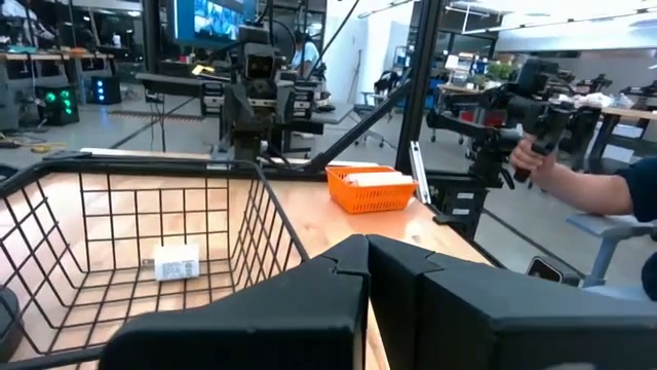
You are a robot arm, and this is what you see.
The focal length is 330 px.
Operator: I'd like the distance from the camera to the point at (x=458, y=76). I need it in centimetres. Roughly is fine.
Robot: Close to 496 cm.
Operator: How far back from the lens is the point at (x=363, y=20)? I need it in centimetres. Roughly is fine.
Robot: The camera is 422 cm from the point at (x=363, y=20).
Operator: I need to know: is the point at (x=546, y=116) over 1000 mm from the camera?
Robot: nope
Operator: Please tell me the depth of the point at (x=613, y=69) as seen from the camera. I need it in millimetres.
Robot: Maybe 3835 mm.
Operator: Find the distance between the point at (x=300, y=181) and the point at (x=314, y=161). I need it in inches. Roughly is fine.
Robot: Close to 2 in.
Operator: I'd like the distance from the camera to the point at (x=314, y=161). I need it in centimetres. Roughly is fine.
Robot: I'd say 74 cm.
